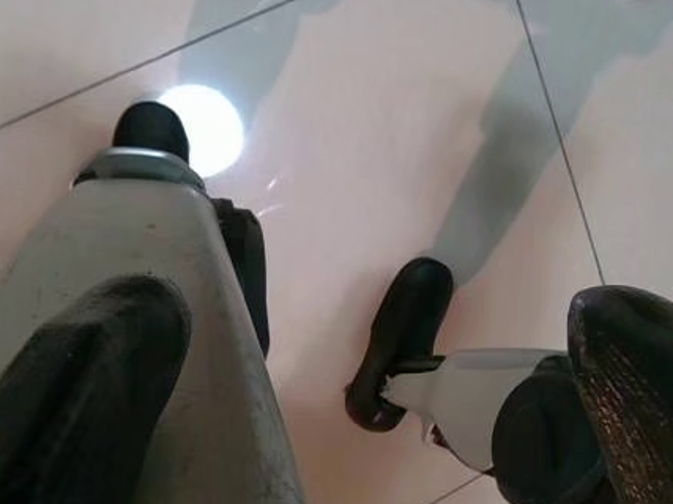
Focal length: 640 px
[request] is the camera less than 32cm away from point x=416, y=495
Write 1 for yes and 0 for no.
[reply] 0
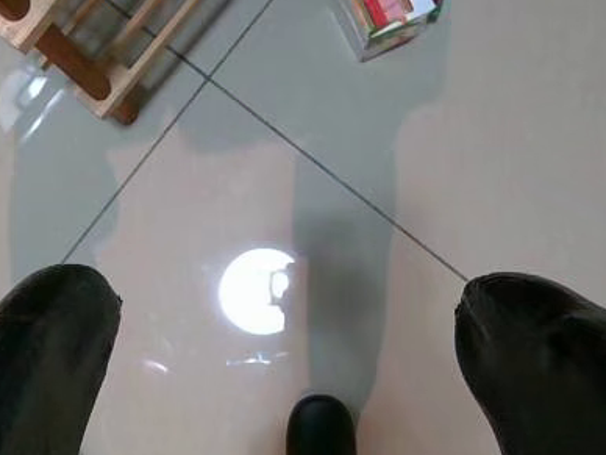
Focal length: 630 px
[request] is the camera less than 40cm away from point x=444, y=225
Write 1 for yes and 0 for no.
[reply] 0
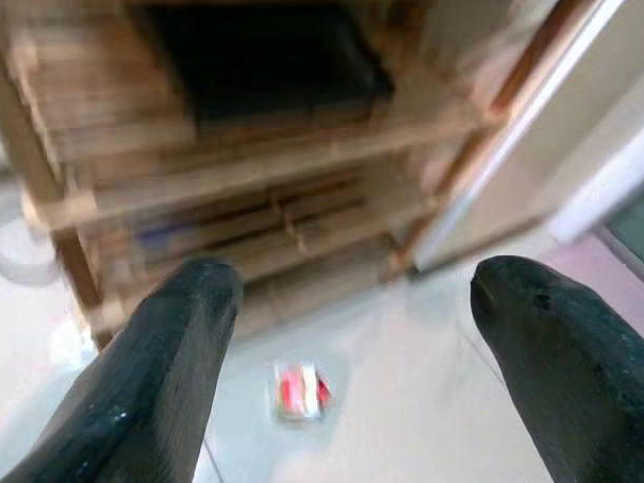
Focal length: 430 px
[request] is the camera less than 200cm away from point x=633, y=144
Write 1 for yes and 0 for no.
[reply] 1
